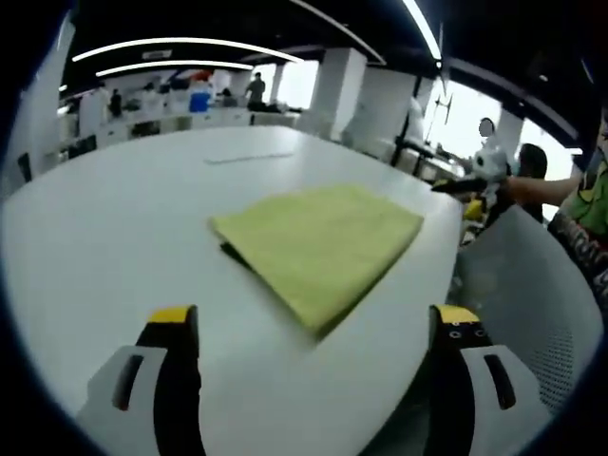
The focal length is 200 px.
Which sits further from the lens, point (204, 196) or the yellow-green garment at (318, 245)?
point (204, 196)
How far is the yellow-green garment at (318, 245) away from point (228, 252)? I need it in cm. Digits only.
12.3
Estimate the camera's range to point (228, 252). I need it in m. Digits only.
0.240
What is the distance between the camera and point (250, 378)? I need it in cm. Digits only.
12.3
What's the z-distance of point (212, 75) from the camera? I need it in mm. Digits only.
4565
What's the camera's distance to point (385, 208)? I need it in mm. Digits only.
439
